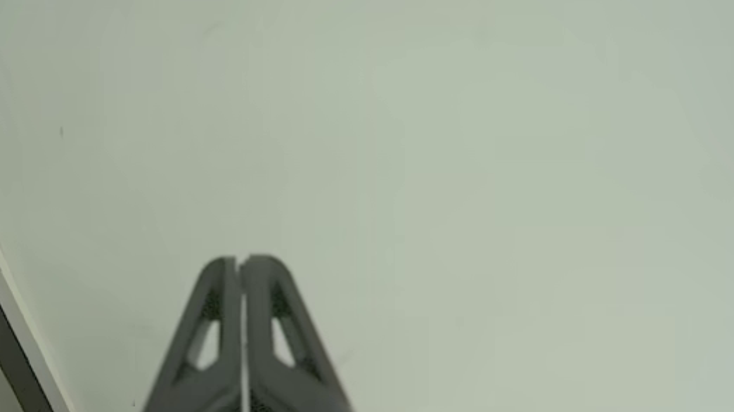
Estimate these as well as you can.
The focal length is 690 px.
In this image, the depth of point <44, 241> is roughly 73 centimeters.
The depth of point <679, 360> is 86 centimeters.
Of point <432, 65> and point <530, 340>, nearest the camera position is point <432, 65>.
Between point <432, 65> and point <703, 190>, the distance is 30 centimeters.
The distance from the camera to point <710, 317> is 83 centimeters.
